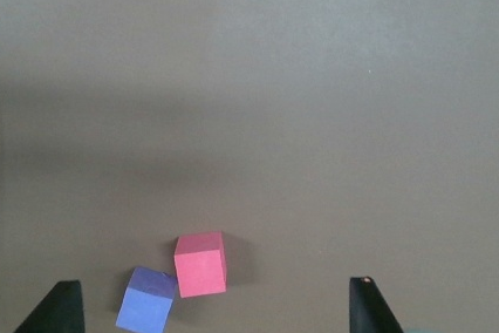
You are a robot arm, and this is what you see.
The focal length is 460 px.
**Question:** How far do I shift left or right to line up with the red cube in centimeters?
**Answer:** 4.3 centimeters left.

